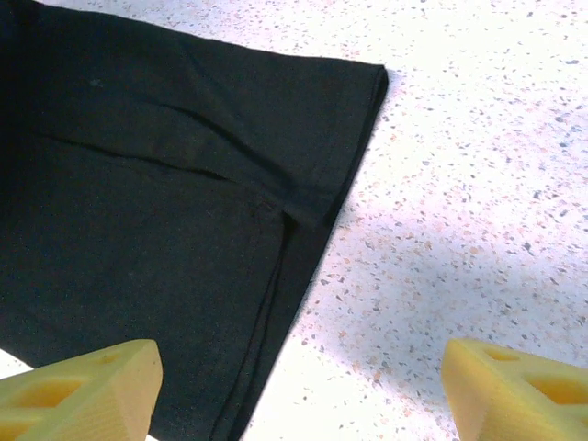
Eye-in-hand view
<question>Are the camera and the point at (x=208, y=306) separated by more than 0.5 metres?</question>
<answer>No.</answer>
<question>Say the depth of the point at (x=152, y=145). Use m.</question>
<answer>0.251 metres.</answer>
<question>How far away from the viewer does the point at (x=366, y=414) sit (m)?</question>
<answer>0.174 metres.</answer>
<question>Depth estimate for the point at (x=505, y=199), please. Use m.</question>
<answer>0.200 metres.</answer>
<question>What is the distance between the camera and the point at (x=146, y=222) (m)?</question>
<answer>0.227 metres.</answer>
